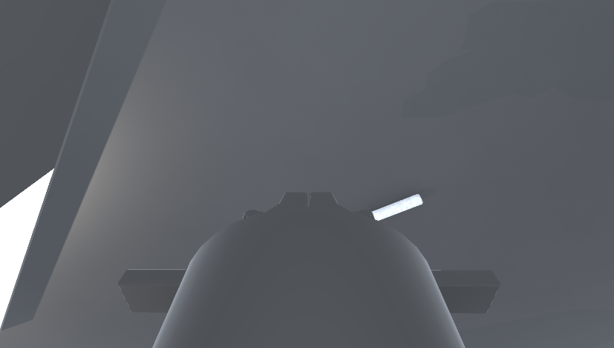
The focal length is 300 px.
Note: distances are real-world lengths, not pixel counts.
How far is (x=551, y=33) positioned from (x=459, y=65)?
0.132ft

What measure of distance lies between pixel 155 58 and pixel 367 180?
0.124m

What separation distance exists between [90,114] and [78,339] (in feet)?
0.689

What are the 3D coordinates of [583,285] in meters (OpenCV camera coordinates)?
(0.208, 0.084, 0.228)

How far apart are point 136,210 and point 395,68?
0.166 m

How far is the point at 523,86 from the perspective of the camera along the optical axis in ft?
0.486

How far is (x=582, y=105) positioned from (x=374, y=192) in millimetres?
113

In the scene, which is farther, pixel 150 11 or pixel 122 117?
pixel 122 117

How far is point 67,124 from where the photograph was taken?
0.773 meters

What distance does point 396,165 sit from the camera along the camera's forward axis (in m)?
0.170

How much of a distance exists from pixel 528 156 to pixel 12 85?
719 millimetres

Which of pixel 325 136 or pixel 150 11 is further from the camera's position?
pixel 325 136

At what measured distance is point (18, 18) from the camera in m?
0.442

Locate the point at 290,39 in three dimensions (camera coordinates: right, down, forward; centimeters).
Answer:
(-0.7, -6.0, 13.5)

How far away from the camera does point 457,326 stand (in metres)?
0.252

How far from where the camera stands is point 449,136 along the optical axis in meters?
0.161

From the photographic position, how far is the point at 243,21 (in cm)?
13.0

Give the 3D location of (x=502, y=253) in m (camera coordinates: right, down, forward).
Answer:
(0.134, 0.054, 0.208)

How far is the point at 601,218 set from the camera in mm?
194

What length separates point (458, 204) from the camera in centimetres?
18.5
